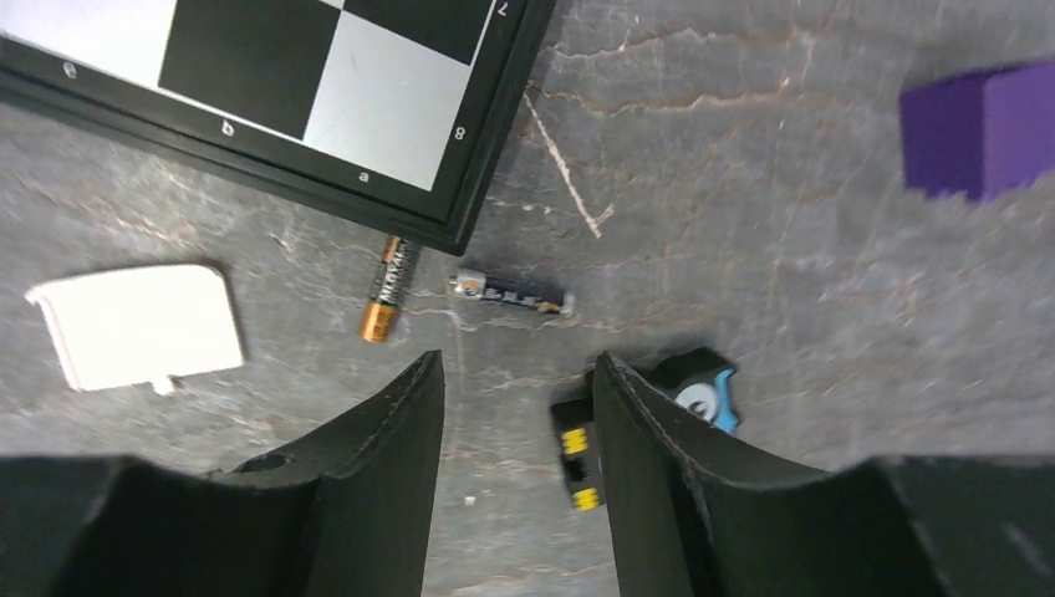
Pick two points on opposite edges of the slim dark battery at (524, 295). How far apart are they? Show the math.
Real size: about 4.2 cm
Edges: (451, 280), (572, 306)
Size in the image = sqrt((572 - 451)^2 + (306 - 280)^2) = 124 px
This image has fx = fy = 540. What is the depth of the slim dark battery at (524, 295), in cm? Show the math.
Depth = focal length * real size / size in the image = 540 * 4.2 / 124 = 18.3 cm
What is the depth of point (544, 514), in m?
0.21
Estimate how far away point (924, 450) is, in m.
0.26
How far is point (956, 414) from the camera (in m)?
0.25
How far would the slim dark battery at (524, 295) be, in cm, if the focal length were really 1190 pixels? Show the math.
Depth = focal length * real size / size in the image = 1190 * 4.2 / 124 = 40.3 cm
